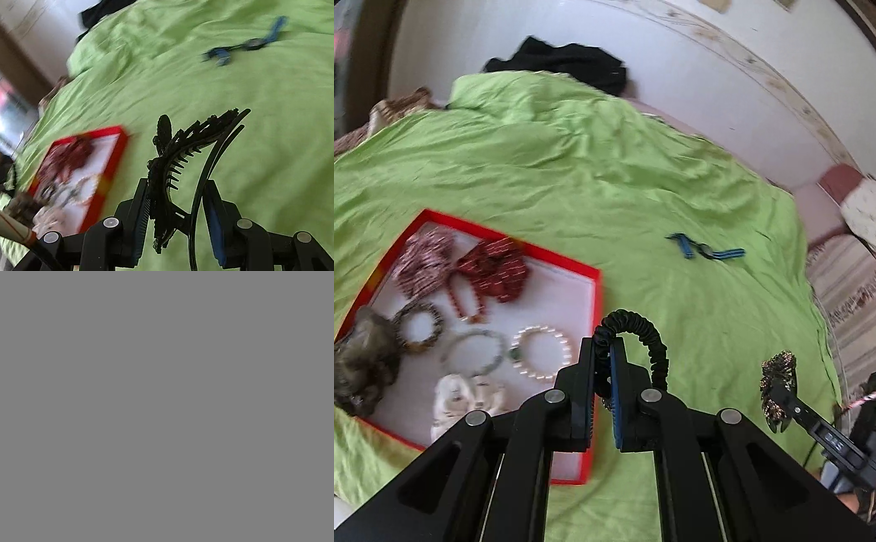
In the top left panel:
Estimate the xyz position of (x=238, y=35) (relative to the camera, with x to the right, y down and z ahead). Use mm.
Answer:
(170, -240, 417)

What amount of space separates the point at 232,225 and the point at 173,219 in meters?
0.039

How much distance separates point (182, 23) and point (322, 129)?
44.6 centimetres

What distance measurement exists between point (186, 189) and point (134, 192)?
84 millimetres

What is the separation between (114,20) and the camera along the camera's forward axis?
0.627 m

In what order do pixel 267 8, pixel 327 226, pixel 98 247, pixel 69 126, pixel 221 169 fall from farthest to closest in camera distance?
pixel 69 126
pixel 267 8
pixel 221 169
pixel 327 226
pixel 98 247

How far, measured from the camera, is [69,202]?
13.15 inches

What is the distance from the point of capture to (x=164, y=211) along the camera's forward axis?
10.6cm

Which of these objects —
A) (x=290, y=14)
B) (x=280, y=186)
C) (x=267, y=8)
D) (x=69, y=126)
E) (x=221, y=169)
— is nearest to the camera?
(x=280, y=186)

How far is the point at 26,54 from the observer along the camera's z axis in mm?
1059

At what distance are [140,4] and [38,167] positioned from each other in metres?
0.590

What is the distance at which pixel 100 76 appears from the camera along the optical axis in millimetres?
621

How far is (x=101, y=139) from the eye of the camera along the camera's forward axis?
418 millimetres

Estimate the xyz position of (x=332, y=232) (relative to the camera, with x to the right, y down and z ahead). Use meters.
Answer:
(0.150, 0.091, 0.123)

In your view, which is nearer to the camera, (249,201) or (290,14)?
(249,201)

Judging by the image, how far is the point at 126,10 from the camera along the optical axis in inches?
23.87

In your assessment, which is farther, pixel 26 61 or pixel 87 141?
pixel 26 61

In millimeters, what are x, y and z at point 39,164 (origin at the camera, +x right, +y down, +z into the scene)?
(-379, 88, 511)

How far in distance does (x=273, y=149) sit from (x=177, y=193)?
13.3cm

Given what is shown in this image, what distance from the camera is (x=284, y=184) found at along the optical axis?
0.608ft

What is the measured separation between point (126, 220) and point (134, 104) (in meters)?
0.393

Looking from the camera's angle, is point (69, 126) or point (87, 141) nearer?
point (87, 141)

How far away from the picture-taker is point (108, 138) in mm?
408
